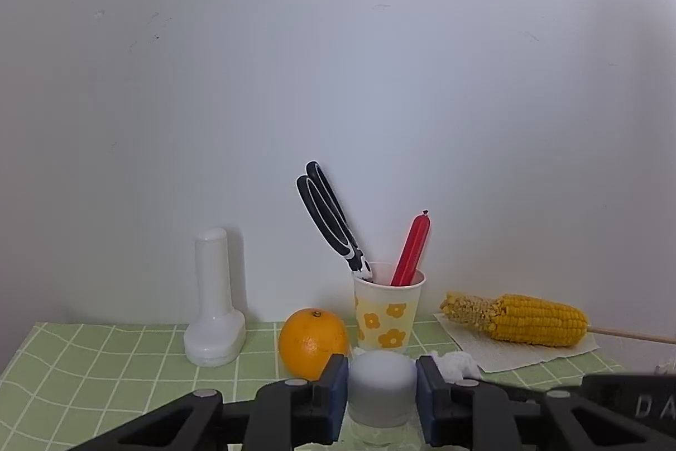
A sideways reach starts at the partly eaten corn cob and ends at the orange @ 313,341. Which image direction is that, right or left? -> Left.
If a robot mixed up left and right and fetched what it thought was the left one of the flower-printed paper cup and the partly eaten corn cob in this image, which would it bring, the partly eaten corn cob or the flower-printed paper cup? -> The partly eaten corn cob.
